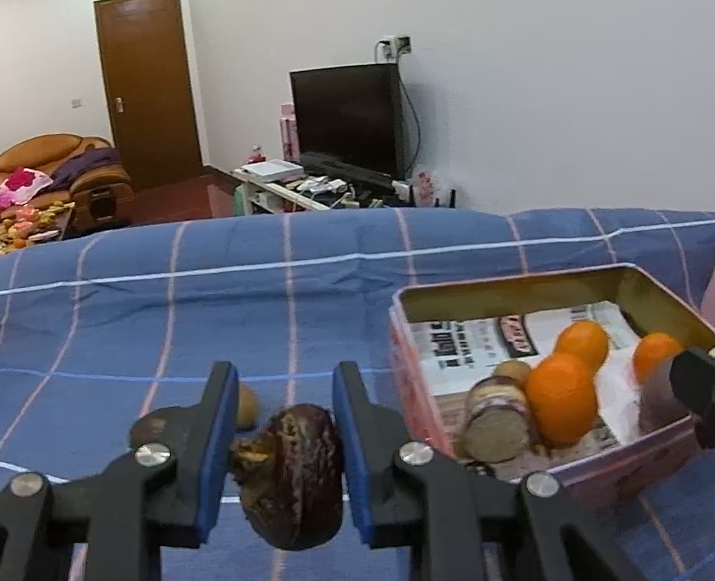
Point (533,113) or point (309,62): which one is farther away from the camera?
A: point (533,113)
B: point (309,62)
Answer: B
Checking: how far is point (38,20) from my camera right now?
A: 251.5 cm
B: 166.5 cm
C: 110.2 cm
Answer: A
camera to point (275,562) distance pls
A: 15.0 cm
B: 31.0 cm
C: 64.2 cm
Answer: A
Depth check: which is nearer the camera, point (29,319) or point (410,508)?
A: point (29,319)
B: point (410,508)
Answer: B
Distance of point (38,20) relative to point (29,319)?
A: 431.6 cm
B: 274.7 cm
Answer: A
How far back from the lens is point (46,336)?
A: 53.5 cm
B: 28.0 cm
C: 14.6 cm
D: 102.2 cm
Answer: B
